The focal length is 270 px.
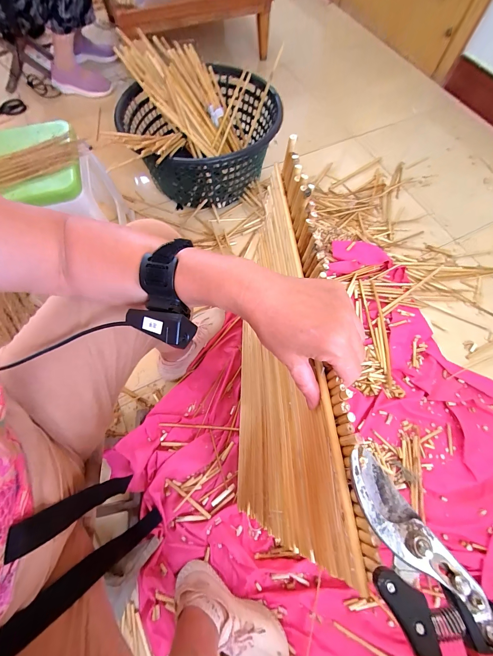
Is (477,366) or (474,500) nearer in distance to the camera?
(474,500)

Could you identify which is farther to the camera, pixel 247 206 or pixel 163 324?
pixel 247 206

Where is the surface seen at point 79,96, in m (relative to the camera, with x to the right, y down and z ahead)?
(-0.724, -1.007, 1.186)

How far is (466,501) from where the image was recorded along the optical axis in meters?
0.615

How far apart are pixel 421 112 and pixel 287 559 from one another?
1630mm

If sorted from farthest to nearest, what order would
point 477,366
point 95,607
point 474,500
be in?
point 477,366
point 474,500
point 95,607

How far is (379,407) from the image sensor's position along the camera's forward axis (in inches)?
27.55

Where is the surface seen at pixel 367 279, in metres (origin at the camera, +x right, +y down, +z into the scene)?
(0.375, -0.152, 0.849)

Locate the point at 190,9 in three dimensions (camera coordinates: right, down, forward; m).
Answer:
(-0.214, -1.222, 1.047)

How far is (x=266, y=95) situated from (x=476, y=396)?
1091 millimetres

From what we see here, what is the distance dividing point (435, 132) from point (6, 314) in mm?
1684

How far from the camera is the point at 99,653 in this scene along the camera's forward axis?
281 mm

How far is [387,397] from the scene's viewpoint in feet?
2.338

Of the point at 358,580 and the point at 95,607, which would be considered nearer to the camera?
the point at 358,580

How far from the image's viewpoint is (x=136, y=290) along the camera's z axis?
0.274m

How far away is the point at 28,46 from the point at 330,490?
78.06 inches

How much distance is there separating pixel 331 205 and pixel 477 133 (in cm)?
77.2

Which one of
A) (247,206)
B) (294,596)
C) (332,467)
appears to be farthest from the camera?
(247,206)

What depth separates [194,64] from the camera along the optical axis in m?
0.874

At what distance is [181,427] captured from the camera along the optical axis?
0.675m

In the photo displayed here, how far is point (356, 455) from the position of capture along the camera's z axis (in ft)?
0.681

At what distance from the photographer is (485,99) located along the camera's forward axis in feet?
4.060

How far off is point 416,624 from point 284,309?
0.208 meters
